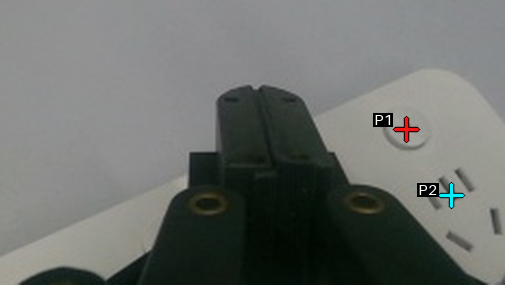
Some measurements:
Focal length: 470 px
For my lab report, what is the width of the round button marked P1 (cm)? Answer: A gripper closing on the round button marked P1 needs an opening of about 1.4 centimeters.
